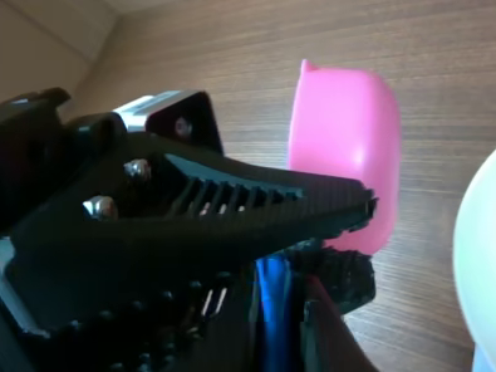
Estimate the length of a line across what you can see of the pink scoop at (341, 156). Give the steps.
Real size ≈ 3.3 cm
Edges: (289, 154), (400, 160)
Apparent size = √((400 − 289)² + (160 − 154)²) = 111 px
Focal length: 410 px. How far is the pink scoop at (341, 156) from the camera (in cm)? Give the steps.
Depth = focal length × real size / apparent size = 410 × 3.3 / 111 = 12.2 cm
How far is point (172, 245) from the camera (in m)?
0.09
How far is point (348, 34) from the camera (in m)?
0.45
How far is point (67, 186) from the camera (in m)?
0.10
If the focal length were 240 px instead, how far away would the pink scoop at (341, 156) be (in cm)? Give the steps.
Depth = focal length × real size / apparent size = 240 × 3.3 / 111 = 7.1 cm
